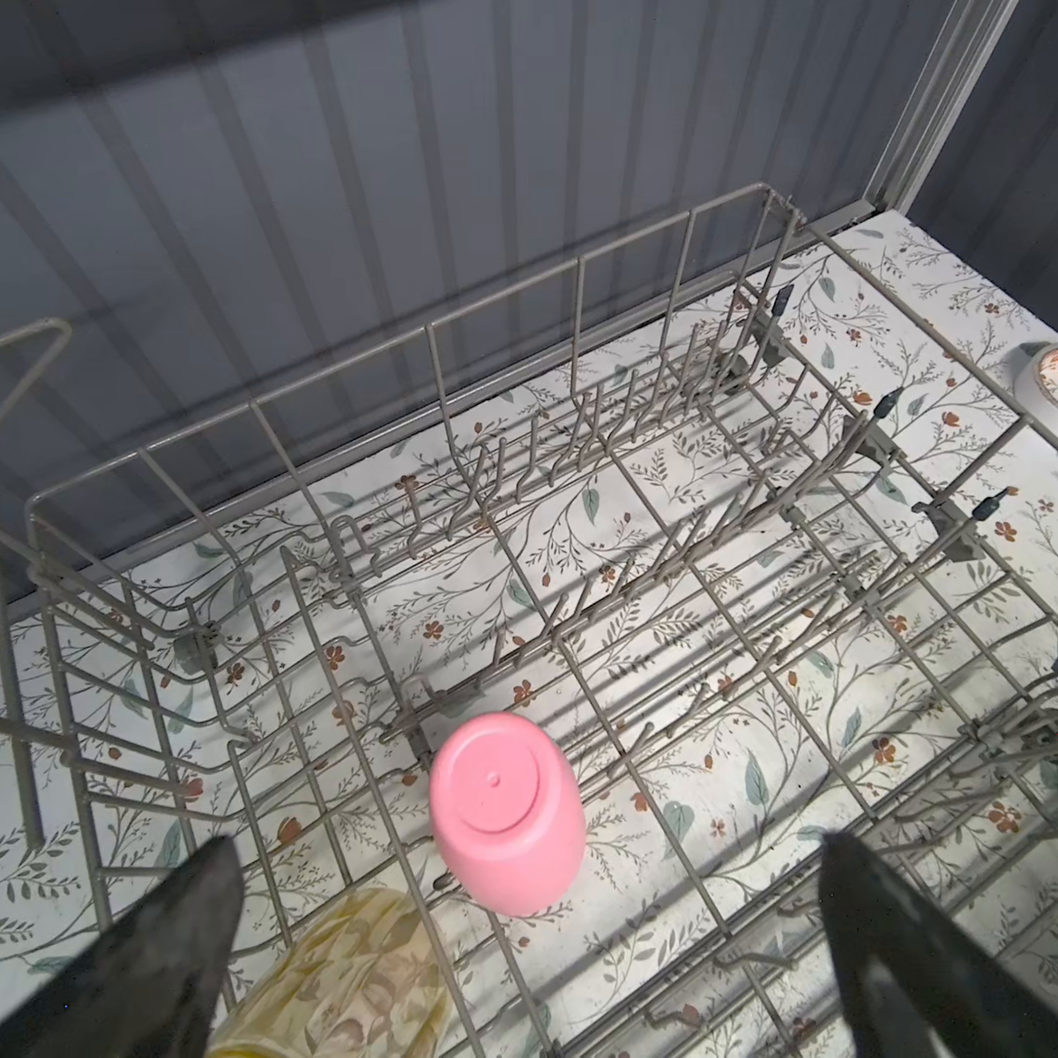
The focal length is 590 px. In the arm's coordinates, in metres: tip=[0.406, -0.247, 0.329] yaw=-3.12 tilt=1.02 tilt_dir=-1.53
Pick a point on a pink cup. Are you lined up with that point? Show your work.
Pink cup: pixel (502, 784)
Going straight down, the gripper lands at: (543, 907)
Error right in the image ≈ -0.015 m
Error up in the image ≈ 0.041 m
Image right, in the arm's axes = (cos(yaw), sin(yaw)) = (cos(-3.12), sin(-3.12)) = (-1.000, -0.022)
Image up, in the arm's axes = (-sin(yaw), cos(yaw)) = (0.022, -1.000)
Move = error right × image right + error up × image up = -0.015 × (-1.000, -0.022) + 0.041 × (0.022, -1.000) = (0.016, -0.041) m
Target = tip + move = (0.406, -0.247) + (0.016, -0.041) = (0.422, -0.288) m
Distance to move = √(0.016² + (-0.041)²) = 0.044 m
Lined up (within 0.02 m)? 0.044 ≥ 0.02, so no
